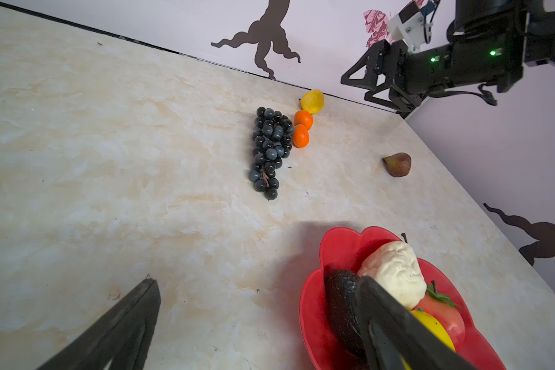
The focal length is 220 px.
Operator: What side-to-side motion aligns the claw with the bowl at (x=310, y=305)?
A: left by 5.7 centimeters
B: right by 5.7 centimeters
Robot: B
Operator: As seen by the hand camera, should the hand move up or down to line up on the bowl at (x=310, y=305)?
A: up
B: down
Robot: B
